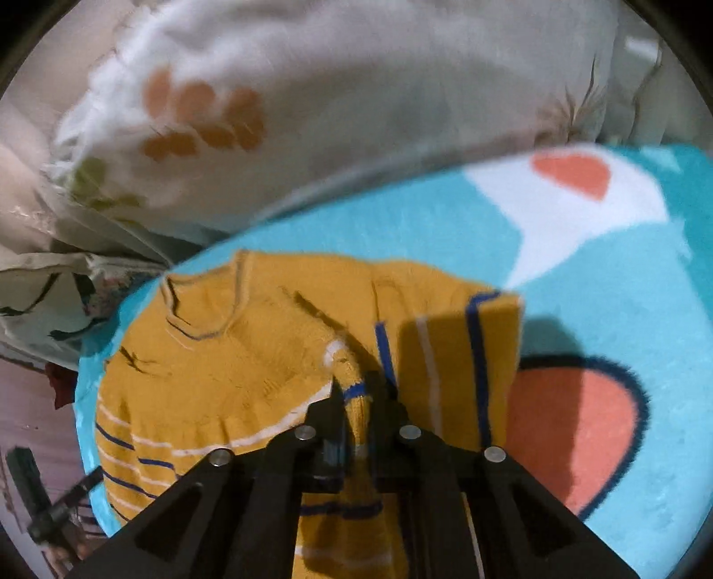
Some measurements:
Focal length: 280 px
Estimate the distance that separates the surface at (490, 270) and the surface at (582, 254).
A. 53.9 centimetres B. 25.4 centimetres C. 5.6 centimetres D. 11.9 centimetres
C.
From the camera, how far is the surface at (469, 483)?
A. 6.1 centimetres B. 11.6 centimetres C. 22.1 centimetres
A.
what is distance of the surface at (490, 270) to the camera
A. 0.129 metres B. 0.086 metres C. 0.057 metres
A.
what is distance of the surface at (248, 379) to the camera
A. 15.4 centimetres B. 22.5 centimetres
A.
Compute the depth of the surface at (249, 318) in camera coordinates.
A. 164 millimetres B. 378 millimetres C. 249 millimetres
A.
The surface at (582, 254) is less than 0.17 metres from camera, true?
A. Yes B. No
A.
